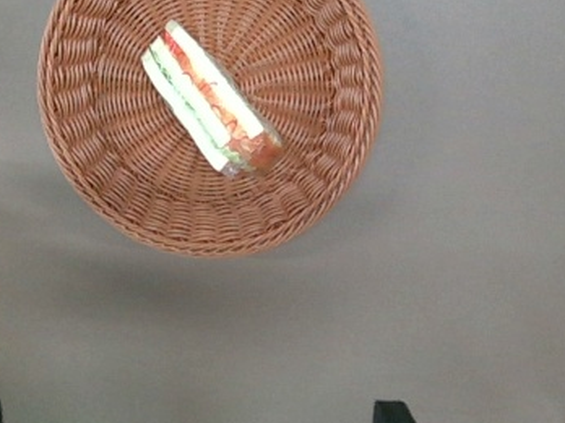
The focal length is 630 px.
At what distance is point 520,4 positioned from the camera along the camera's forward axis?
0.577 m

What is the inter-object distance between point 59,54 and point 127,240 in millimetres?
191

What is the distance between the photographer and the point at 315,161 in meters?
0.585

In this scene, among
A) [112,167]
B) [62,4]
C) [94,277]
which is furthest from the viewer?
[94,277]

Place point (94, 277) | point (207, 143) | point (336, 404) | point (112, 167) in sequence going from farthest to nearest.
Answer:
point (336, 404) > point (94, 277) > point (112, 167) > point (207, 143)

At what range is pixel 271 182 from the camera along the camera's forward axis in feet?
1.962

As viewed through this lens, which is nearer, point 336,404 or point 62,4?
point 62,4

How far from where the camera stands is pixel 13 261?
0.619 meters

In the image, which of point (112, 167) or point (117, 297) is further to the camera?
point (117, 297)

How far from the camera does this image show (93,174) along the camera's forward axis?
22.26 inches

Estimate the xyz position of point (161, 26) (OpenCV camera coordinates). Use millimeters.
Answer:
(-110, -168, 563)

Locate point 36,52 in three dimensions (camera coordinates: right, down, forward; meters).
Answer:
(-0.229, -0.148, 0.570)

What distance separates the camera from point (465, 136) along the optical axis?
606 mm

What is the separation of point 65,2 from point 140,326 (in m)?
0.323

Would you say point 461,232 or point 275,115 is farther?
point 461,232

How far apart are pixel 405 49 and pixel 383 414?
19.32 inches

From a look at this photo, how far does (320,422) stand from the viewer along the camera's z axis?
2.215 feet

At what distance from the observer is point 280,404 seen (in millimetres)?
668

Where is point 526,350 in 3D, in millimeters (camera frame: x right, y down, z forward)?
(249, 143, 662)

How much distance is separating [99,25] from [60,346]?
32.9cm

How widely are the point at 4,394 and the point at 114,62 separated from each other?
0.375m

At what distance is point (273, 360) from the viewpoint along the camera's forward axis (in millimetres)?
656

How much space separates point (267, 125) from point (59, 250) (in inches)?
10.68
